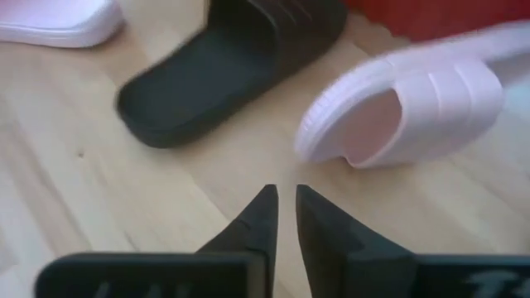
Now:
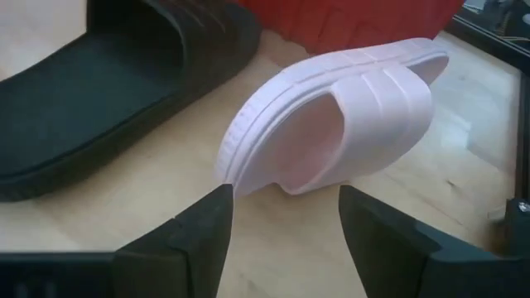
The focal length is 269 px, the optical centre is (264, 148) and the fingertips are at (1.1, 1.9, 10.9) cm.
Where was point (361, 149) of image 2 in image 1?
[415, 135]
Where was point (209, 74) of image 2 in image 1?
[296, 59]
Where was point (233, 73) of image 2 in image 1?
[317, 56]
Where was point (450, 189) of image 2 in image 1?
[521, 181]
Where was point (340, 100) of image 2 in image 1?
[401, 96]
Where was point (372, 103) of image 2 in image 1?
[431, 99]
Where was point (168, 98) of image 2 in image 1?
[261, 80]
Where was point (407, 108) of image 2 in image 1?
[469, 102]
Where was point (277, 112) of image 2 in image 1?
[345, 101]
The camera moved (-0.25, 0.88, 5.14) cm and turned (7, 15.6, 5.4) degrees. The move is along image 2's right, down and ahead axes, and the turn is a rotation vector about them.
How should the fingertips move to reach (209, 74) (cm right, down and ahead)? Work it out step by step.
In image 1: (296, 59)
Lens distortion: small, but the shift is too small to rely on once the turn is undone
Estimated depth ≈ 23.6 cm
Right of the camera = (x − centre x) × depth ÷ focal length = (209 − 264) × 23.6 ÷ 269 = -4.8 cm
Down from the camera = (y − centre y) × depth ÷ focal length = (74 − 148) × 23.6 ÷ 269 = -6.5 cm
From the fingertips = (right, down, depth) − fingertips = (-4.8, -6.5, 23.6) − (1.1, 1.9, 10.9) = (-5.9, -8.4, 12.7) cm
Would closing now pinch that exact spot? no
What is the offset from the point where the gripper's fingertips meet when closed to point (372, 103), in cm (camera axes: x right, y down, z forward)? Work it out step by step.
In image 1: (431, 99)
Lens distortion: small
With the camera's turn undone = (431, 99) rotated by (-7, -15.6, -5.4) degrees = (338, 126)
Disparity in x = 338 − 372 = -34 px
Pixels from centre = 338 − 264 = 74 px
Depth = (focal length × move right − pixels from centre × move ahead) ÷ disparity = (269 × (-0.25) − 74 × 5.14) ÷ (-34) = (-67.25 − 380.36) ÷ (-34) = -447.61 ÷ (-34) = 13.2 cm
Right of the camera = (x − centre x) × depth ÷ focal length = (372 − 264) × 13.2 ÷ 269 = 5.3 cm
Down from the camera = (y − centre y) × depth ÷ focal length = (103 − 148) × 13.2 ÷ 269 = -2.2 cm
From the fingertips = (right, down, depth) − fingertips = (5.3, -2.2, 13.2) − (1.1, 1.9, 10.9) = (4.2, -4.1, 2.3) cm
Would closing now pinch that exact spot? no
